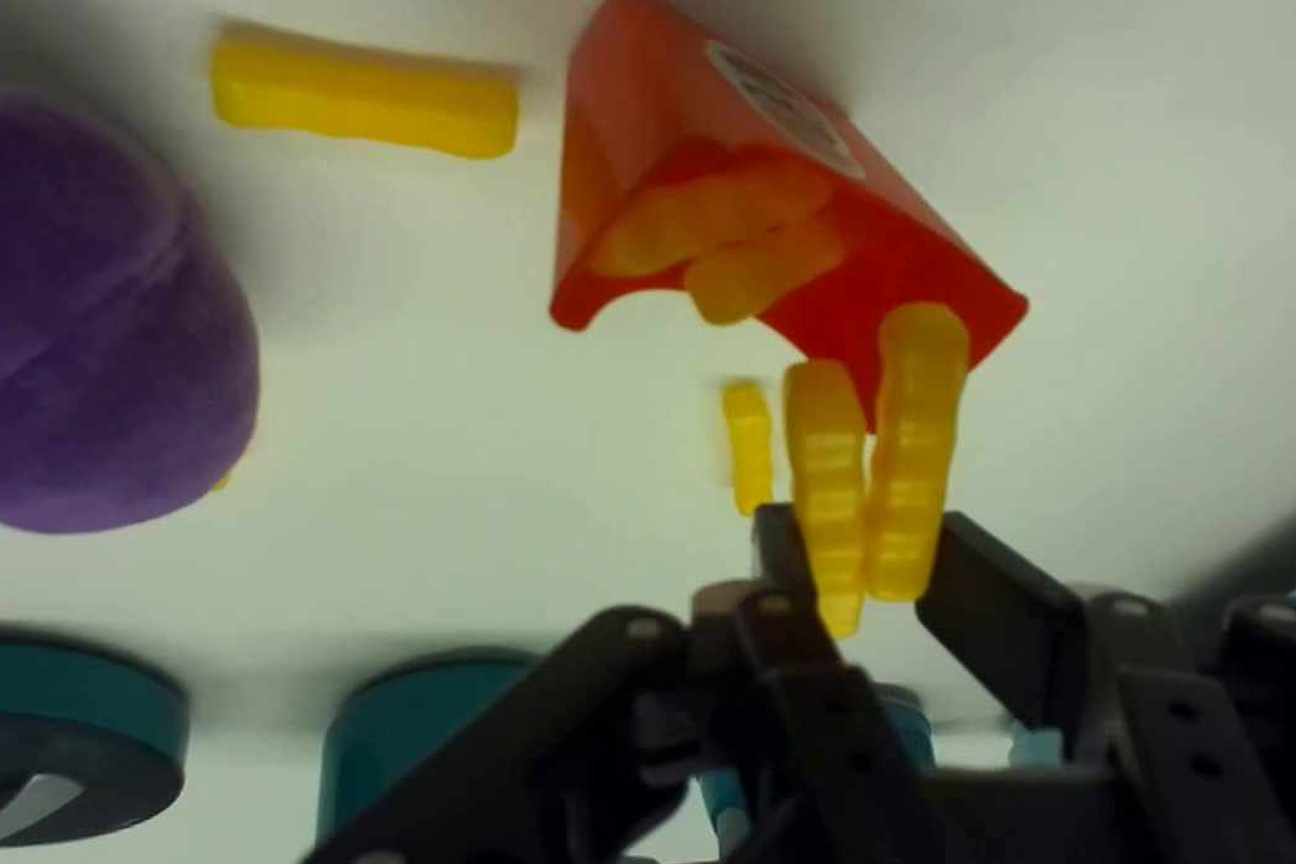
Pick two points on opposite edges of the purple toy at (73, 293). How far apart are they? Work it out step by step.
Actual size ≈ 7.1 cm
Opposite edges: (73, 112), (73, 531)
Size in the image = 531 - 112 = 419 px
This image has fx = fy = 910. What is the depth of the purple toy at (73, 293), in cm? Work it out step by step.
Distance = focal length · actual size / size in the image = 910 · 7.1 / 419 = 15.4 cm
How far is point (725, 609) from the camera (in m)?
0.135
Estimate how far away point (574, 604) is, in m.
0.342
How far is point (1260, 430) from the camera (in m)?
0.338
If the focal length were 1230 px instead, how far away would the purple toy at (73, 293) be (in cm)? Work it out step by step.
Distance = focal length · actual size / size in the image = 1230 · 7.1 / 419 = 20.8 cm
